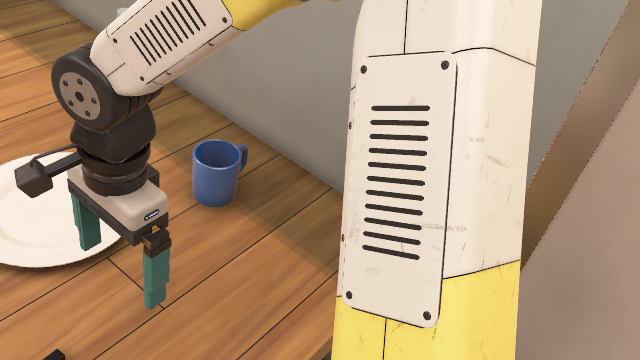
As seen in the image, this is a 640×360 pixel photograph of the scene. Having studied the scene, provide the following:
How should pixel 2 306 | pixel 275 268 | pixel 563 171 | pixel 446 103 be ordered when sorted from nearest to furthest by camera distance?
1. pixel 446 103
2. pixel 563 171
3. pixel 2 306
4. pixel 275 268

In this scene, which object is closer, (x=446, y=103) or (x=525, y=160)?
(x=446, y=103)

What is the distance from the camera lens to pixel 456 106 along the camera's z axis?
0.262m

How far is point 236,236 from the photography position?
95.6 centimetres

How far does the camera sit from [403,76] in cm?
27.8

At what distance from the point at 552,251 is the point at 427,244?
2.167 feet

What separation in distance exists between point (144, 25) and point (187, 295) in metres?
0.510

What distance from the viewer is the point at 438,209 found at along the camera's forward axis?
26.6cm

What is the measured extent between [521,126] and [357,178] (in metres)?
0.088

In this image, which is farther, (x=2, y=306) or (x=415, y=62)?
(x=2, y=306)

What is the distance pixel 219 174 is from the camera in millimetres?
944

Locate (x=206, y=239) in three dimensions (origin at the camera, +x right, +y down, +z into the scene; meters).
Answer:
(-0.184, 0.096, 0.939)

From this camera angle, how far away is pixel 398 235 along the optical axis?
0.280 m

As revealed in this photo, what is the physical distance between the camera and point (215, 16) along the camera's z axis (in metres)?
0.399

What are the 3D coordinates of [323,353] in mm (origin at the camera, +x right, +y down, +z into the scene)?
(5, 256, 856)

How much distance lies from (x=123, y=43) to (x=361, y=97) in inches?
9.56

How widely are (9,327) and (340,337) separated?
63.0cm

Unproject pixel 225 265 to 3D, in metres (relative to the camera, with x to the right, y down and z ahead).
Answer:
(-0.147, 0.133, 0.906)

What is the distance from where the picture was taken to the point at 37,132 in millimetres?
1061

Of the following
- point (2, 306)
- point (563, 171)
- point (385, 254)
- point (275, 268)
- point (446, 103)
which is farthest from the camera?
point (275, 268)

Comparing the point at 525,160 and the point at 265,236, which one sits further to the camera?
the point at 265,236

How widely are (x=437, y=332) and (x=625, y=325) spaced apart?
0.699 meters

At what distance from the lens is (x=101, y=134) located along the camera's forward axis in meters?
0.524
